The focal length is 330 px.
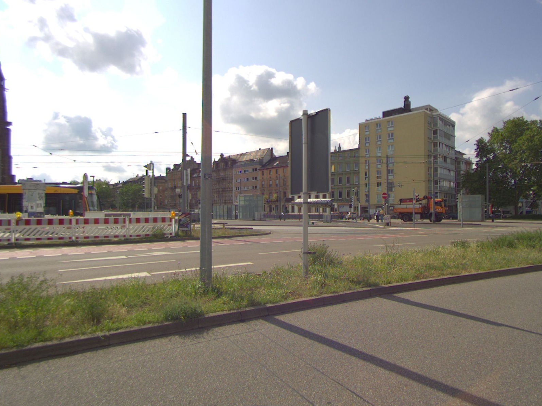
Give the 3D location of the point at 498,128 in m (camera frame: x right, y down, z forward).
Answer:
(45.41, -14.26, 67.88)

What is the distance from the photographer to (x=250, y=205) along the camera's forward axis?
180ft

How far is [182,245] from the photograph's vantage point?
13.0 metres

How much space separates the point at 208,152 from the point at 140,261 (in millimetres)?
5216

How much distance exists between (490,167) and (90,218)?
76.3m

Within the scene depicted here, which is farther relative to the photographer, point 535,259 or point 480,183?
point 480,183

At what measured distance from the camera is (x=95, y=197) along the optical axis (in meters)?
25.2

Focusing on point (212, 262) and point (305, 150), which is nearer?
point (305, 150)

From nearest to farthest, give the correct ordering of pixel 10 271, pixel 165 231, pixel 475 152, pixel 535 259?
1. pixel 10 271
2. pixel 535 259
3. pixel 165 231
4. pixel 475 152

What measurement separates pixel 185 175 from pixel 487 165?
72311mm

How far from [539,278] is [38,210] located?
71.0 ft

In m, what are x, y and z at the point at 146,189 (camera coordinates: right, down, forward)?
(-8.40, -0.89, 22.25)

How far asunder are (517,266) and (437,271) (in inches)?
97.8

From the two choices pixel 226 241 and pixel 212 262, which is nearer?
pixel 212 262

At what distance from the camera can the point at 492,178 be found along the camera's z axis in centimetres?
7647

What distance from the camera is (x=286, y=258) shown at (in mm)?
10060

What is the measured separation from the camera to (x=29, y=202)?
1789 cm

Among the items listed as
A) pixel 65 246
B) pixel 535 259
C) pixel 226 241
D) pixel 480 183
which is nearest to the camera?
pixel 535 259

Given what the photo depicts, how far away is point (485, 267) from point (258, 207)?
48.7 m

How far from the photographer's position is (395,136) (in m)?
76.9

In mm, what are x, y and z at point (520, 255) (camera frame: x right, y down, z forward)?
(6619, 1351, 9029)

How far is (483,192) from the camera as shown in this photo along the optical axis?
69.4 metres

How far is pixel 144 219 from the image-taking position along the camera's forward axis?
51.4 ft
